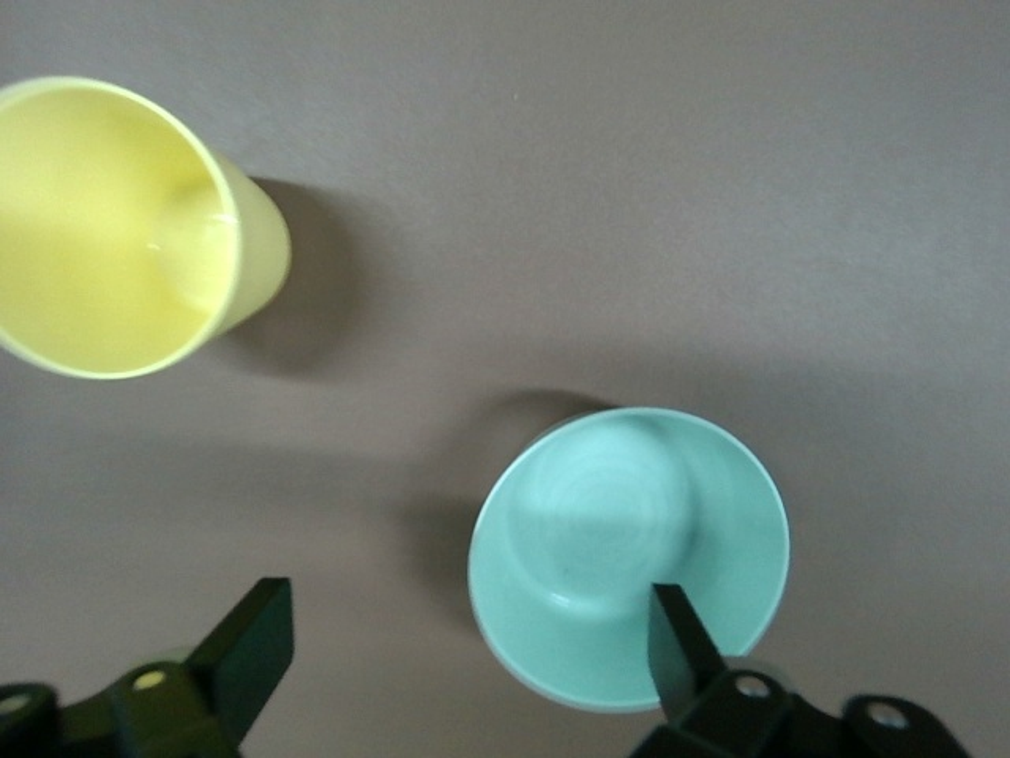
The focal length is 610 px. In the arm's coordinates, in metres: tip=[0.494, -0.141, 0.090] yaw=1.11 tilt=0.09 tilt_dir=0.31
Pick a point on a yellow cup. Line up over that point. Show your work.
Yellow cup: at (142, 245)
Where the gripper would land: (471, 496)
Gap right in the image ≈ -0.121 m
Gap up in the image ≈ 0.105 m
Image right, in the arm's axes = (cos(yaw), sin(yaw)) = (cos(1.11), sin(1.11)) = (0.445, 0.896)
Image up, in the arm's axes = (-sin(yaw), cos(yaw)) = (-0.896, 0.445)
Move = gap right * image right + gap up * image up = -0.121 * (0.445, 0.896) + 0.105 * (-0.896, 0.445) = (-0.148, -0.062) m
Goal = tip + move = (0.494, -0.141) + (-0.148, -0.062) = (0.346, -0.203) m
Distance to move = sqrt((-0.148)^2 + (-0.062)^2) = 0.160 m
Lined up before moving (within 0.02 m)? 0.160 >= 0.02, so no
